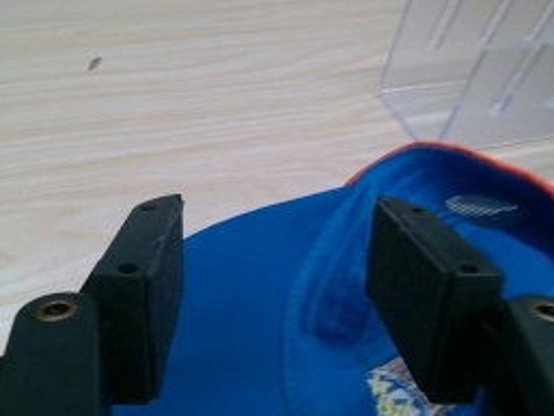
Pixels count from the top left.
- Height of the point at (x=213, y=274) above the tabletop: 4 centimeters.
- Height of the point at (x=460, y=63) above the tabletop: 2 centimeters.
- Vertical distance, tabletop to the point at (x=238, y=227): 4 centimeters.
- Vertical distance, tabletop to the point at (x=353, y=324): 2 centimeters.
